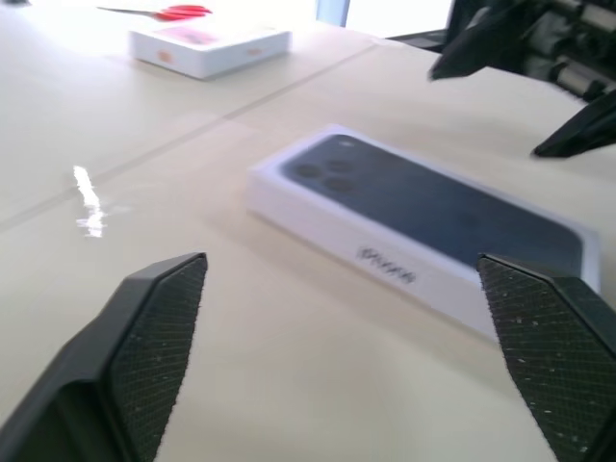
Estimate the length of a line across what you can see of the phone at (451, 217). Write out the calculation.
True size ≈ 15.3 cm
Opposite edges: (299, 154), (581, 272)
Size in pixels = √((581 - 299)² + (272 - 154)²) = 306 px
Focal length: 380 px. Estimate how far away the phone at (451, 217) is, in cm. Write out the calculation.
Distance = focal length × true size / size in pixels = 380 × 15.3 / 306 = 19.0 cm
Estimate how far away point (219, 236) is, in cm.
18.9
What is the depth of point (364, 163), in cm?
22.0
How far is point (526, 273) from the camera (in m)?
0.082
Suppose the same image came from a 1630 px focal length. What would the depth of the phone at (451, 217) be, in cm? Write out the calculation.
Distance = focal length × true size / size in pixels = 1630 × 15.3 / 306 = 81.5 cm
